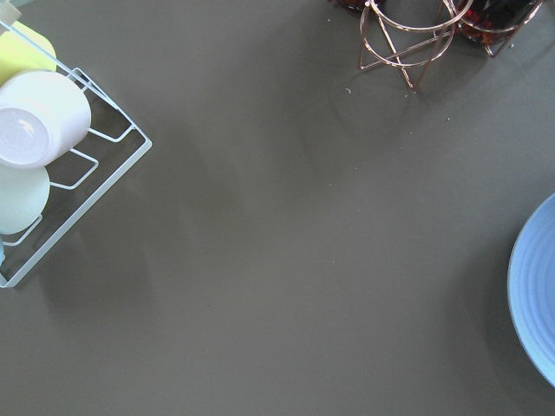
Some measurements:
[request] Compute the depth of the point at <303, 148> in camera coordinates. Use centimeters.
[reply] 43.4 cm
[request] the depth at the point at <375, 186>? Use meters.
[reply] 0.419 m
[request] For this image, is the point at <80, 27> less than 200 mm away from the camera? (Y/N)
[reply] N
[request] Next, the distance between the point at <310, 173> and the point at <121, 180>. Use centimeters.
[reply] 21.2 cm
